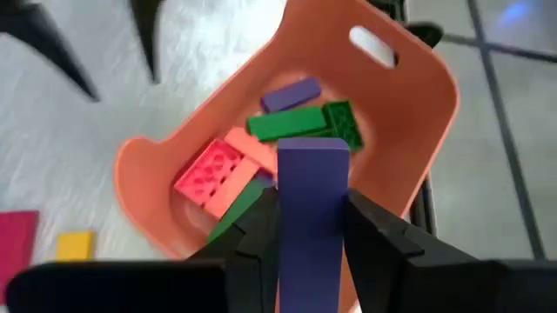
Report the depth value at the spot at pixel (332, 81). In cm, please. 36.6 cm
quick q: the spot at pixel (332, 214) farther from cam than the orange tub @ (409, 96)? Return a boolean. false
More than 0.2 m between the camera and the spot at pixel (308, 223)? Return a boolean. false
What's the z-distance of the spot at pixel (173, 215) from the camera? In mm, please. 273 mm
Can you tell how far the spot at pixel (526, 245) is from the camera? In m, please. 1.316 m
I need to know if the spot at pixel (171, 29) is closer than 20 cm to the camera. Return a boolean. false
